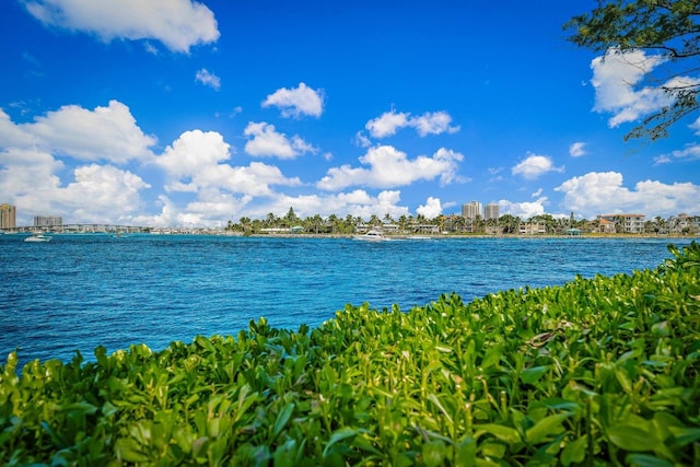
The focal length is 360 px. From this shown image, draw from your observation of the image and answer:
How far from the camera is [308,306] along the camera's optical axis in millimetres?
16906

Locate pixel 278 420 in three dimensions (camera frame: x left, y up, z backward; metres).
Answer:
(0.24, -0.63, -1.23)

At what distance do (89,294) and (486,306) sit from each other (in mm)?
24662

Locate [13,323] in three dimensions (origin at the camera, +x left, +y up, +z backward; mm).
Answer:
(13904, -3708, -15031)

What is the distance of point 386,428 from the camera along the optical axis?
121 centimetres

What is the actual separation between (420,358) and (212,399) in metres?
1.09

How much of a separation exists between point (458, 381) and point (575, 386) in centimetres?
45

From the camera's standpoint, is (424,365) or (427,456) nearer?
(427,456)

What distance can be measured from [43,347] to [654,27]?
62.1 feet

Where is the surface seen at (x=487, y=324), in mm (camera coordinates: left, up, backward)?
(-1018, -673, -2697)

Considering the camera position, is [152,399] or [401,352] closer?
[152,399]

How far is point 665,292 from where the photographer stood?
292 centimetres

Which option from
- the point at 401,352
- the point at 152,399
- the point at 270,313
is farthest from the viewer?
the point at 270,313

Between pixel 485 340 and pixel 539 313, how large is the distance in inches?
47.7

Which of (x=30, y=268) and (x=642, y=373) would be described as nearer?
(x=642, y=373)

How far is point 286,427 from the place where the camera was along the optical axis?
1.32 metres

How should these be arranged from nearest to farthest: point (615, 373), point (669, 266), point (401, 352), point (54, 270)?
point (615, 373), point (401, 352), point (669, 266), point (54, 270)

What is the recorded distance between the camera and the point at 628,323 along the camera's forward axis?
219 cm

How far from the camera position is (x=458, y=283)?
23.7 m

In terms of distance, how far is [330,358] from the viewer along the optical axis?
6.70 ft

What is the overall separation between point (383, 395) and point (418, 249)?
74485mm

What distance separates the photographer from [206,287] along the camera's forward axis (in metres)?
24.1

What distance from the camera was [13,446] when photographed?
1.32 metres
